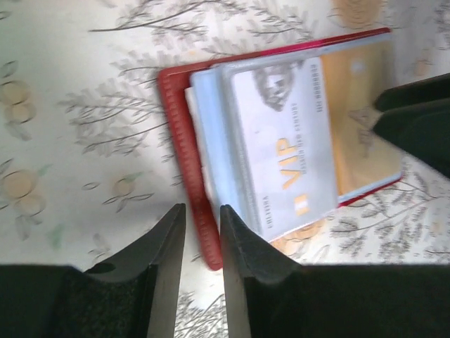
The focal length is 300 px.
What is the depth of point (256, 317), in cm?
5.3
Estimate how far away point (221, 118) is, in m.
0.143
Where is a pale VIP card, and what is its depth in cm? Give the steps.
Location: (279, 89)
Opposite edges: (274, 65), (298, 227)
Size in pixels = sqrt((298 - 274)**2 + (227 - 65)**2) = 164 px
Physical size ~ 8.7 cm
Depth = focal length * physical size / size in pixels = 300 * 8.7 / 164 = 15.9 cm
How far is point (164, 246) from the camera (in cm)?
9.2
